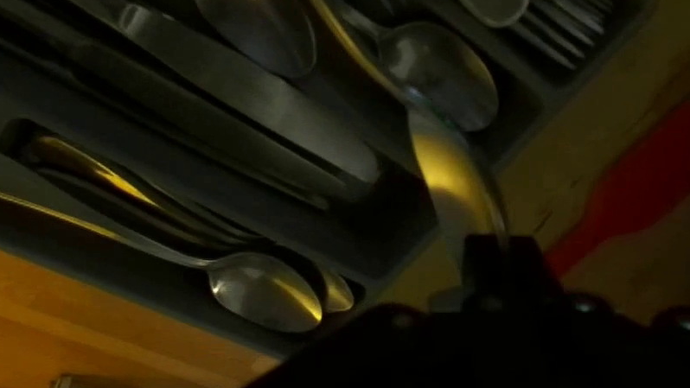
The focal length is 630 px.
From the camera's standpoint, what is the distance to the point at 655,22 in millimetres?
303

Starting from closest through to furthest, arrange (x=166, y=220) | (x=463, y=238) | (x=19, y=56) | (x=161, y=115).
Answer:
(x=463, y=238) → (x=19, y=56) → (x=161, y=115) → (x=166, y=220)

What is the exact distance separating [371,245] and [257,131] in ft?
0.279

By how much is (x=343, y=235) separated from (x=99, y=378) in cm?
164.1

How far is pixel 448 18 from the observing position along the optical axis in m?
0.257

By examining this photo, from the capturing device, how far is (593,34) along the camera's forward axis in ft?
0.864

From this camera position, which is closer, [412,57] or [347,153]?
[412,57]

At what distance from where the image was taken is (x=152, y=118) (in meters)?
0.283

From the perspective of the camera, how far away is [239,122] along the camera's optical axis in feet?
0.939

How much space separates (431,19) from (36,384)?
1.790 meters

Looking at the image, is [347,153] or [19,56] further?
[347,153]

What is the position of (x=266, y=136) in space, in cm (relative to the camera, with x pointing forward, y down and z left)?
(29.3, -2.6, 3.5)

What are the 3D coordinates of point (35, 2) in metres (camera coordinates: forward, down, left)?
(0.252, -0.073, 0.118)

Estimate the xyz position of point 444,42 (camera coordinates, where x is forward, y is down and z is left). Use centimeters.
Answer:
(27.7, -6.6, -4.4)

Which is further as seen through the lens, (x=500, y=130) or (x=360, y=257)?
(x=360, y=257)

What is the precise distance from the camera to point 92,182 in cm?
30.0

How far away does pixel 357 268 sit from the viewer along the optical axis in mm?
315

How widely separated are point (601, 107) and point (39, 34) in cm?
26.3

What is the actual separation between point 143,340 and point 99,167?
59.31 inches

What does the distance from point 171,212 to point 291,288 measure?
7.0 centimetres

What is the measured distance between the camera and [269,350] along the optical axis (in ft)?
1.115

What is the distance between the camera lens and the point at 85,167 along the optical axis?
294 millimetres

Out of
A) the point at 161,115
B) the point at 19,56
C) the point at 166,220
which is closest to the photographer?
the point at 19,56
